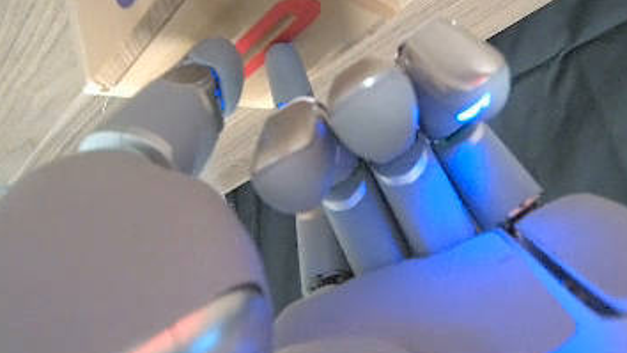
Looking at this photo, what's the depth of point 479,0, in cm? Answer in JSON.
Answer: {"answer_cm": 34.9}
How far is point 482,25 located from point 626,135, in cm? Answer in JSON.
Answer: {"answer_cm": 19.2}
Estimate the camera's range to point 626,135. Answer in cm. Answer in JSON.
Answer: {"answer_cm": 38.4}
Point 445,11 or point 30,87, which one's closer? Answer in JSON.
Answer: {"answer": "point 30,87"}
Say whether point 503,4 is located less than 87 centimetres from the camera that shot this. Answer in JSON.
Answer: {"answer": true}
